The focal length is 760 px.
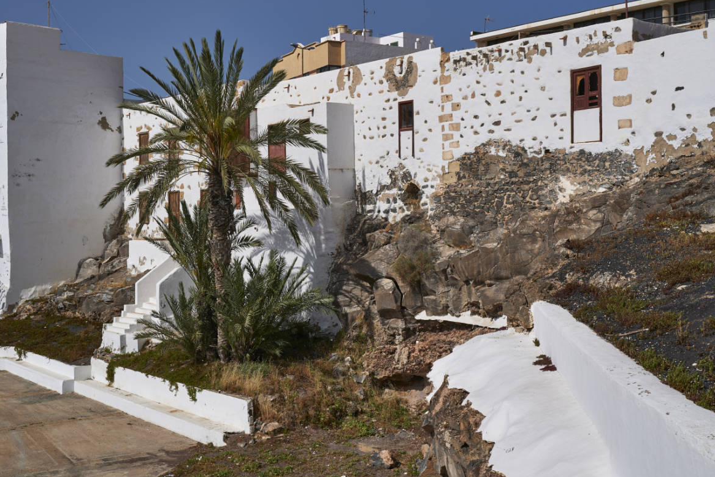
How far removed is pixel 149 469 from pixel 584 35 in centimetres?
1178

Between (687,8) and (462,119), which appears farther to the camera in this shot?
(687,8)

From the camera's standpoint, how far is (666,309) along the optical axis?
794 centimetres

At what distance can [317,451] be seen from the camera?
12.6 m

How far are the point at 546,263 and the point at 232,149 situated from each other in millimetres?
7426

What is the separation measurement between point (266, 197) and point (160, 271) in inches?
257

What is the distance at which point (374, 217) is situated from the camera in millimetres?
19115

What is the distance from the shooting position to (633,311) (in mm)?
8146

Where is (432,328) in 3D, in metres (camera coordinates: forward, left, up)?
(15.65, -1.53, -1.85)

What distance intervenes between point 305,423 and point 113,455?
3.42 m

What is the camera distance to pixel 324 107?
63.2ft

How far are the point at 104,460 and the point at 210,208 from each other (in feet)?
19.5

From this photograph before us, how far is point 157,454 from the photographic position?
42.9ft

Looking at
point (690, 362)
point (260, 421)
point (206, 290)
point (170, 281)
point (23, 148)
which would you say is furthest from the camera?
point (23, 148)

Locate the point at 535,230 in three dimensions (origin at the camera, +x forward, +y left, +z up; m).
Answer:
(14.32, -3.34, 0.15)

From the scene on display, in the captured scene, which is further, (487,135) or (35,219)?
(35,219)

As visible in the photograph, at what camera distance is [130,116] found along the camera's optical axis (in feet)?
90.0

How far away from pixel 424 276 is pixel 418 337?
4.30 feet

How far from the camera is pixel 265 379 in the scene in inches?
588

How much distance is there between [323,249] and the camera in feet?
62.1

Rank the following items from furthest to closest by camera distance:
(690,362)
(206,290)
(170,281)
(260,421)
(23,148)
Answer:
(23,148) > (170,281) > (206,290) > (260,421) > (690,362)

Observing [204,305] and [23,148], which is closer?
[204,305]

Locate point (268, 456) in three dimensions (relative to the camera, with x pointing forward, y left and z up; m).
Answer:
(12.37, 1.44, -3.54)
